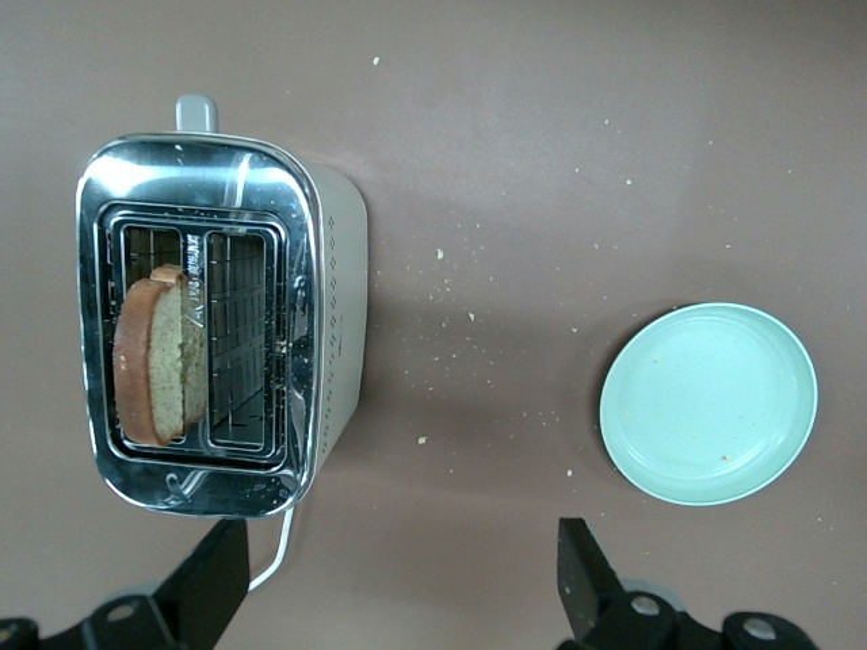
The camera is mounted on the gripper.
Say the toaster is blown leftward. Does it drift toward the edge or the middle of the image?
the edge

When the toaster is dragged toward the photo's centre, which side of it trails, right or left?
left

